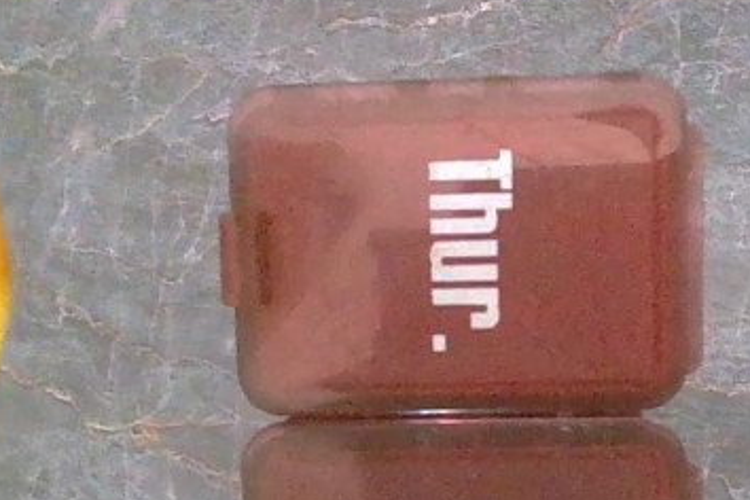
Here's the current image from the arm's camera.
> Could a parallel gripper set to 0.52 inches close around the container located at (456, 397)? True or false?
false
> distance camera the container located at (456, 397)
Roughly 7 centimetres from the viewpoint.
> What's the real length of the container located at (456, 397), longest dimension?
Roughly 4 centimetres at its longest.
